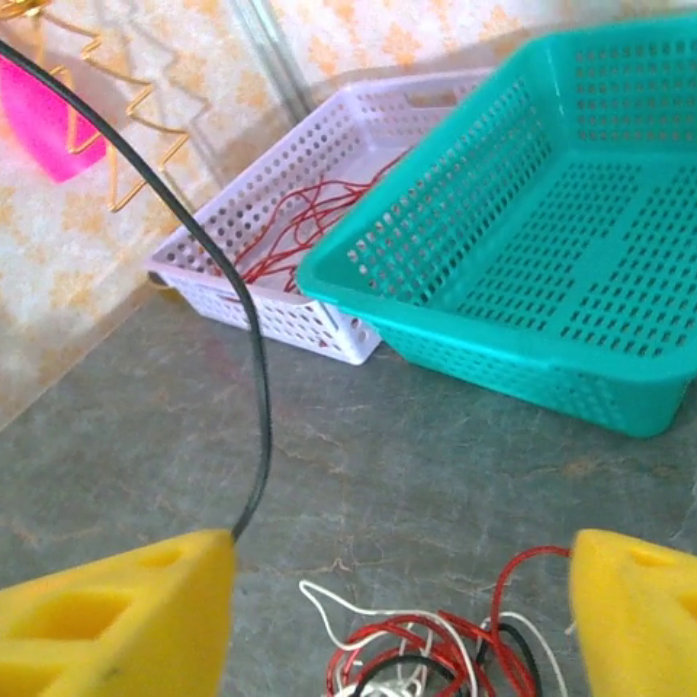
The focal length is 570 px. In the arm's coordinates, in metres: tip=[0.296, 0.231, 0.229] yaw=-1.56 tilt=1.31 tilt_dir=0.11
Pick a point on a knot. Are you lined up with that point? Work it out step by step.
Knot: at (426, 654)
Spot straight below the gripper: below the image
Offset right in the image ≈ -0.063 m
Offset up in the image ≈ 0.058 m
Image right, in the arm's axes = (cos(yaw), sin(yaw)) = (cos(-1.56), sin(-1.56)) = (0.011, -1.000)
Image up, in the arm's axes = (-sin(yaw), cos(yaw)) = (1.000, 0.011)
Move = offset right · image right + offset up · image up = -0.063 · (0.011, -1.000) + 0.058 · (1.000, 0.011) = (0.057, 0.064) m
Goal = tip + move = (0.296, 0.231) + (0.057, 0.064) = (0.353, 0.295) m
Distance to move = √(0.057² + 0.064²) = 0.086 m
Lined up (within 0.02 m)? 0.086 ≥ 0.02, so no
